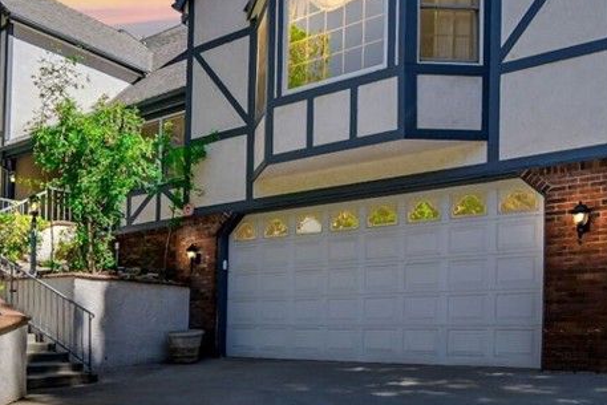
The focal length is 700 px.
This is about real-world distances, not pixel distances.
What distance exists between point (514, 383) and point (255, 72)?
6.64m

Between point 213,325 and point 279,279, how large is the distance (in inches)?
59.9

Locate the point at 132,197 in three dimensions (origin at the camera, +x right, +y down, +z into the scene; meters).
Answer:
(-3.53, -0.11, 14.05)

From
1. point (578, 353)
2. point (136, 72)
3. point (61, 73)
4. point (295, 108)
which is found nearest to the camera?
point (578, 353)

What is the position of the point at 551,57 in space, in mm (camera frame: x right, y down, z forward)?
(3022, -1814, 9626)

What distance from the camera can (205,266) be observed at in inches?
488

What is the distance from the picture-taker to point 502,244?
980cm

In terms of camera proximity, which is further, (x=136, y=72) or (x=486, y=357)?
(x=136, y=72)

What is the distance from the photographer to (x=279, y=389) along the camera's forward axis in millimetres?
8136

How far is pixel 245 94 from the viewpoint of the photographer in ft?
40.7

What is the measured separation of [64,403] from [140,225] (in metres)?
6.83

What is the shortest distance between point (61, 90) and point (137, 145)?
3.90 meters

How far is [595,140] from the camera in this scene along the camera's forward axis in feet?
30.3

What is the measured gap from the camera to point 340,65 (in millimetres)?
10545

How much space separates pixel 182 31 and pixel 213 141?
10315 mm

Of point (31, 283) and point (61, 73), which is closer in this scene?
point (31, 283)

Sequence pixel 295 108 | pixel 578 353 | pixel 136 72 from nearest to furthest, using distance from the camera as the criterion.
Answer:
pixel 578 353, pixel 295 108, pixel 136 72

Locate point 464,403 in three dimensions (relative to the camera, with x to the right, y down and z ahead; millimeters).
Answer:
(1476, 1920, 7101)

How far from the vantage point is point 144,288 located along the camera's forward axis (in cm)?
1118

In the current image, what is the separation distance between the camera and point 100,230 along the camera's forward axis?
12287 mm

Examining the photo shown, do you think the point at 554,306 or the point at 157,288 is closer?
the point at 554,306

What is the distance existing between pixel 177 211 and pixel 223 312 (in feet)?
7.02

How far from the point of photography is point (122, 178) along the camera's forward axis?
1221cm
